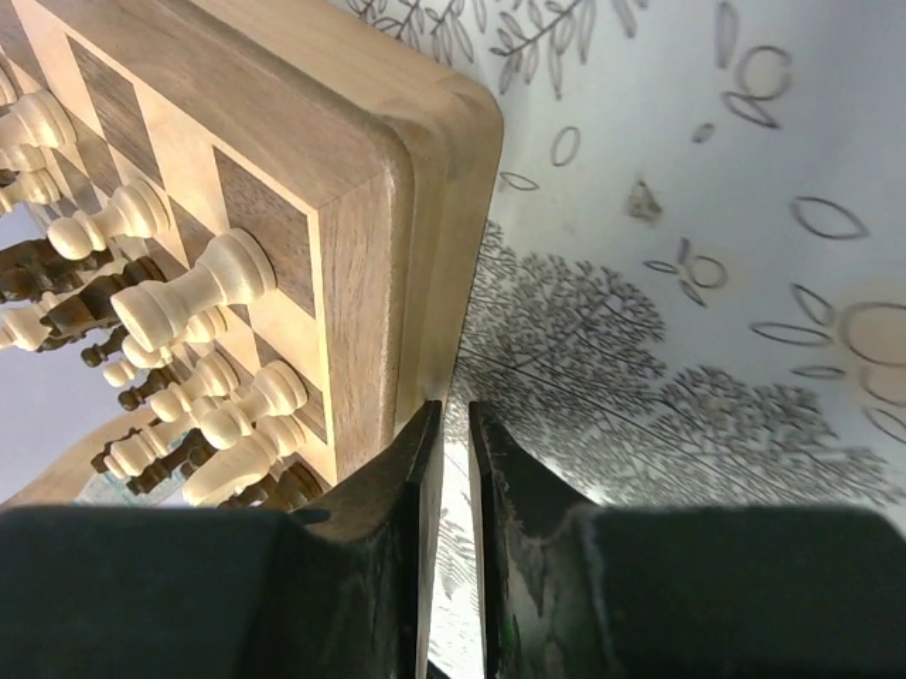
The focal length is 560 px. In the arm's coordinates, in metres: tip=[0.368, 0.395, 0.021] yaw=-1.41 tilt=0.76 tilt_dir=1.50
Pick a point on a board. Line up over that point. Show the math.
Board: at (275, 119)
Where the gripper would land: (466, 405)
Offset right in the image ≈ -0.018 m
Offset up in the image ≈ 0.080 m
Image right, in the arm's axes = (cos(yaw), sin(yaw)) = (cos(-1.41), sin(-1.41)) = (0.160, -0.987)
Image up, in the arm's axes = (-sin(yaw), cos(yaw)) = (0.987, 0.160)
Move = offset right * image right + offset up * image up = -0.018 * (0.160, -0.987) + 0.080 * (0.987, 0.160) = (0.076, 0.031) m
Goal = tip + move = (0.368, 0.395) + (0.076, 0.031) = (0.444, 0.426) m
Length of the move = sqrt(0.076^2 + 0.031^2) = 0.082 m
Lined up before moving (within 0.02 m)? 0.082 >= 0.02, so no
